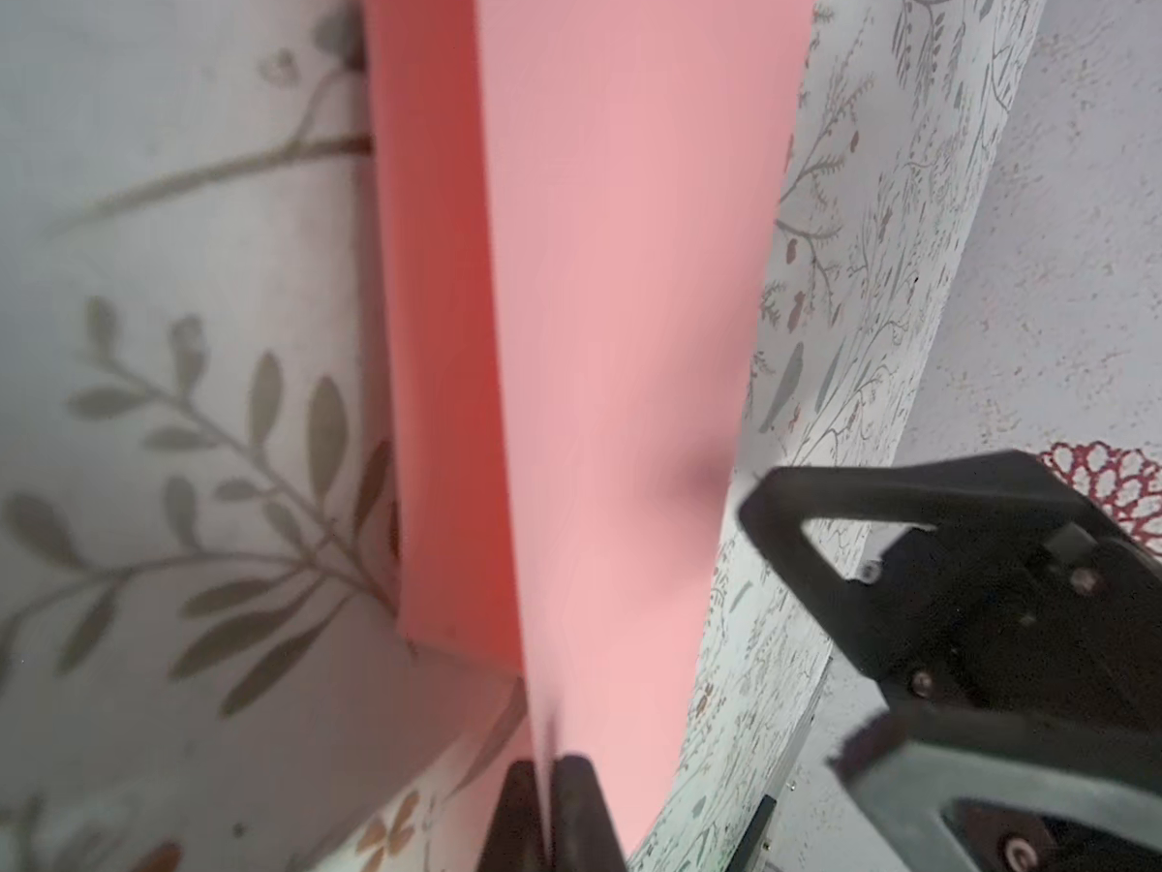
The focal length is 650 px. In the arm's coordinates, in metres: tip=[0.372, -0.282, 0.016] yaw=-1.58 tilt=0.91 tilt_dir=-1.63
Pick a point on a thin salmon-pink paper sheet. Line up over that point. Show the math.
Thin salmon-pink paper sheet: pixel (562, 493)
Spot straight below the gripper: (464, 730)
Gap right in the image ≈ 0.013 m
Gap up in the image ≈ 0.040 m
Image right, in the arm's axes = (cos(yaw), sin(yaw)) = (cos(-1.58), sin(-1.58)) = (-0.009, -1.000)
Image up, in the arm's axes = (-sin(yaw), cos(yaw)) = (1.000, -0.009)
Move = gap right · image right + gap up · image up = 0.013 · (-0.009, -1.000) + 0.040 · (1.000, -0.009) = (0.040, -0.013) m
Target = tip + move = (0.372, -0.282) + (0.040, -0.013) = (0.412, -0.295) m
Length of the move = √(0.040² + (-0.013)²) = 0.042 m
Lined up already (within 0.02 m)? 0.042 ≥ 0.02, so no
